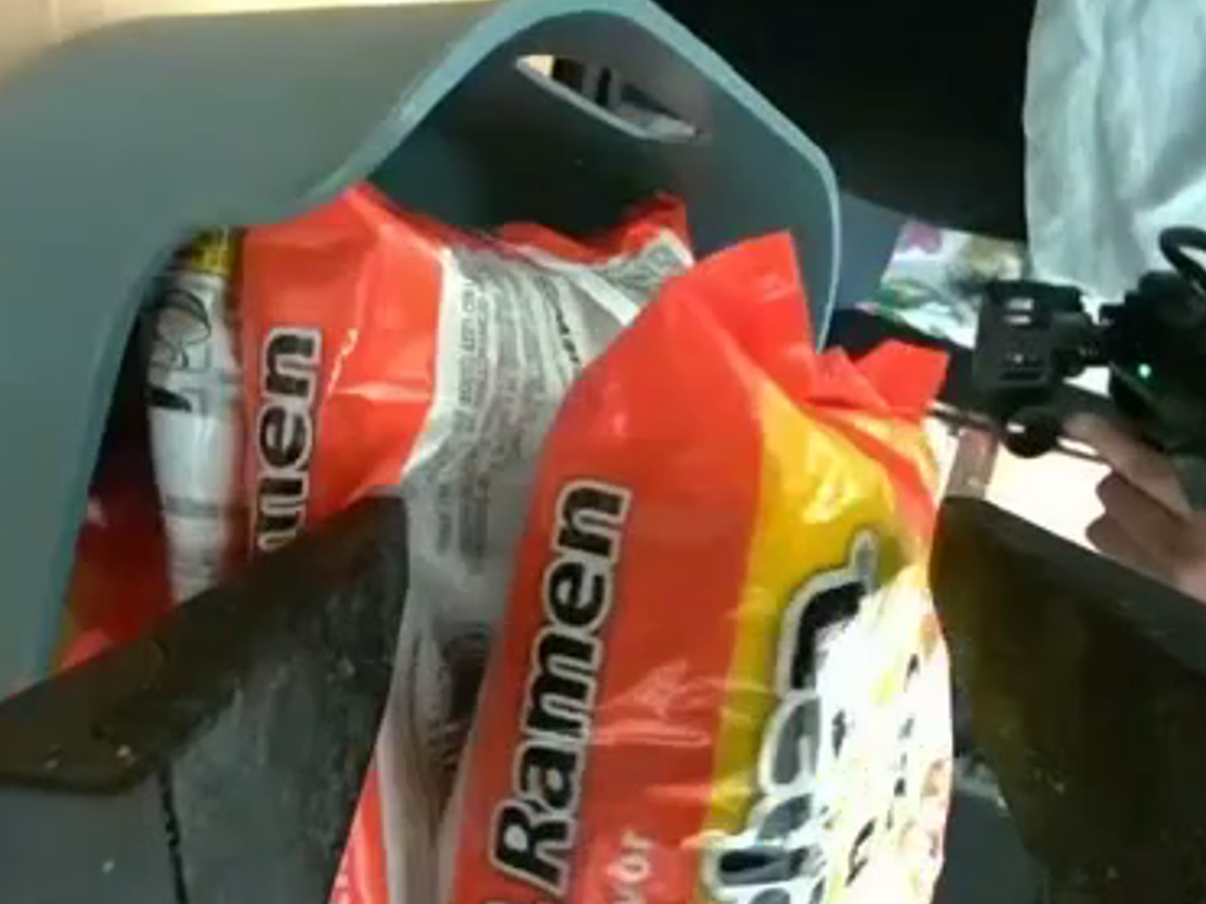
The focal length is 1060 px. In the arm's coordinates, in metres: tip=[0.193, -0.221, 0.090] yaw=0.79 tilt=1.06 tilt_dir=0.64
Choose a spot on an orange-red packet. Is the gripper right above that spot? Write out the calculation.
Orange-red packet: pixel (720, 635)
Going straight down, the gripper lands at: (662, 536)
Error right in the image ≈ -0.011 m (as if seen from straight overhead; perspective puts the point's pixel right of the landing spot)
Error up in the image ≈ 0.000 m
Image right, in the arm's axes = (cos(yaw), sin(yaw)) = (cos(0.79), sin(0.79)) = (0.704, 0.710)
Image up, in the arm's axes = (-sin(yaw), cos(yaw)) = (-0.710, 0.704)
Move = error right × image right + error up × image up = -0.011 × (0.704, 0.710) + 0.000 × (-0.710, 0.704) = (-0.008, -0.008) m
Target = tip + move = (0.193, -0.221) + (-0.008, -0.008) = (0.185, -0.229) m
Length of the move = √((-0.008)² + (-0.008)²) = 0.011 m
Lined up (within 0.02 m)? 0.011 < 0.02, so yes
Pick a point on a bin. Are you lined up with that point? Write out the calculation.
Bin: pixel (170, 183)
Going straight down, the gripper lands at: (662, 536)
Error right in the image ≈ -0.014 m
Error up in the image ≈ 0.034 m
Image right, in the arm's axes = (cos(yaw), sin(yaw)) = (cos(0.79), sin(0.79)) = (0.704, 0.710)
Image up, in the arm's axes = (-sin(yaw), cos(yaw)) = (-0.710, 0.704)
Move = error right × image right + error up × image up = -0.014 × (0.704, 0.710) + 0.034 × (-0.710, 0.704) = (-0.034, 0.014) m
Target = tip + move = (0.193, -0.221) + (-0.034, 0.014) = (0.159, -0.207) m
Length of the move = √((-0.034)² + 0.014²) = 0.037 m
Lined up (within 0.02 m)? 0.037 ≥ 0.02, so no
